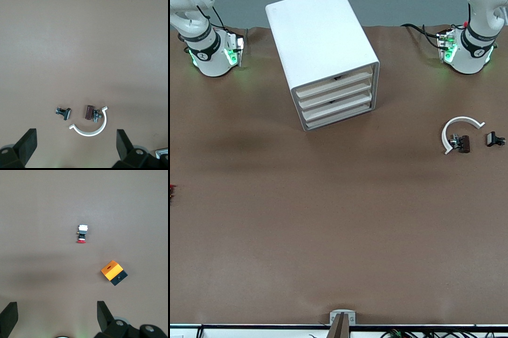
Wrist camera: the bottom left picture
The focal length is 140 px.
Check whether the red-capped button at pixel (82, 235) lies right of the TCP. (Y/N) Y
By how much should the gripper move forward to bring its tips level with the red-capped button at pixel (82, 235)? Roughly 43 cm.
